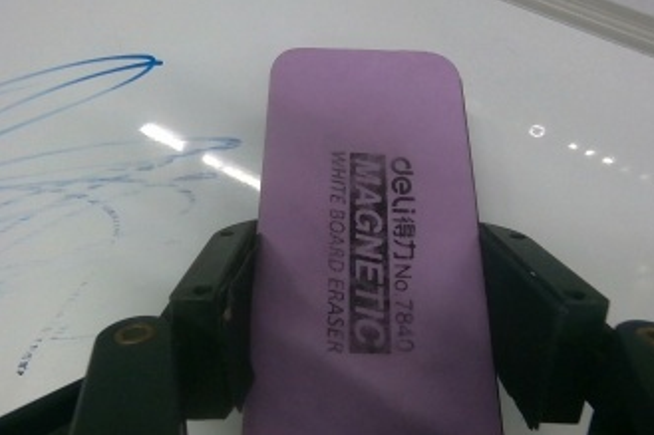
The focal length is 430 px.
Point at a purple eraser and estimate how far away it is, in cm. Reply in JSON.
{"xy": [372, 398], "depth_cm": 7.7}
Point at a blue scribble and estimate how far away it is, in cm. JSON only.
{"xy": [40, 187], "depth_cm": 12.7}
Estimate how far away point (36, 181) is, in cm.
12.8
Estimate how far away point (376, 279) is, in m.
0.08
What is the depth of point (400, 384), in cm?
7.7
